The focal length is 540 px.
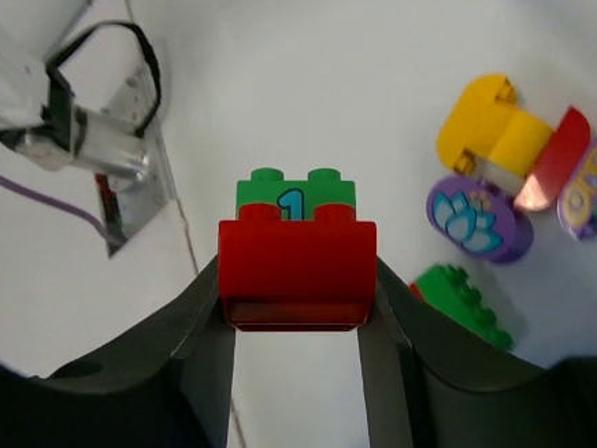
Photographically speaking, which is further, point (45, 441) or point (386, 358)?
point (386, 358)

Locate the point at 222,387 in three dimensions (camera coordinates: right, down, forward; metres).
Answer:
(-0.016, 0.034, 0.117)

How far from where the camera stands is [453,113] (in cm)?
31.9

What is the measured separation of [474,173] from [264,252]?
10.13 inches

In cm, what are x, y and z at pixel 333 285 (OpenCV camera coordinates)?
(0.7, 1.2, 11.0)

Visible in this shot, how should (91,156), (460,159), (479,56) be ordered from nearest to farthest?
1. (460,159)
2. (479,56)
3. (91,156)

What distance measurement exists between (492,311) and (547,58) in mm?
166

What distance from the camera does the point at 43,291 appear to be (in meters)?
0.732

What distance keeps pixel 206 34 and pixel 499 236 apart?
417mm

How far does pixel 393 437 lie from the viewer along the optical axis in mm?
94

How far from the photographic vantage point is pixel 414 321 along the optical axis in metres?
0.097

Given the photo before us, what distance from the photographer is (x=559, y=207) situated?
0.942 feet

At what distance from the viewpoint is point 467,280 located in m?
0.353

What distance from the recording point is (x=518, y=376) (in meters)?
0.070

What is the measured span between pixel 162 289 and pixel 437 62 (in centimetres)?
34.9

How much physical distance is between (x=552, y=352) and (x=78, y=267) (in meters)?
0.556

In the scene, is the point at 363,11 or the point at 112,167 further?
the point at 112,167

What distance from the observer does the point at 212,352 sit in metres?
0.103

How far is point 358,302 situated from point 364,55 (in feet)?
1.195

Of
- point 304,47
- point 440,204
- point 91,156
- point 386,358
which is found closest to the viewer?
point 386,358

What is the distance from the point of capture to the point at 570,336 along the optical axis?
0.309 m

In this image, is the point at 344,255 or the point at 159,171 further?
the point at 159,171

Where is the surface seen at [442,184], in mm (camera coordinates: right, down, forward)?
(92, -26, 342)
